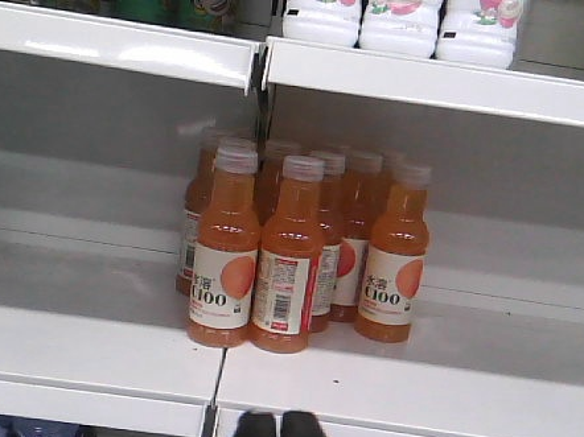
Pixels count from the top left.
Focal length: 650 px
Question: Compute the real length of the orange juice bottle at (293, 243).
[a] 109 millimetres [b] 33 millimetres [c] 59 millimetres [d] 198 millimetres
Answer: d

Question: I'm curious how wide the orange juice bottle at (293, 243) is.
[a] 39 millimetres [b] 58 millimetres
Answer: b

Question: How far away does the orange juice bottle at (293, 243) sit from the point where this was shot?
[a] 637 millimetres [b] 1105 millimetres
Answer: a

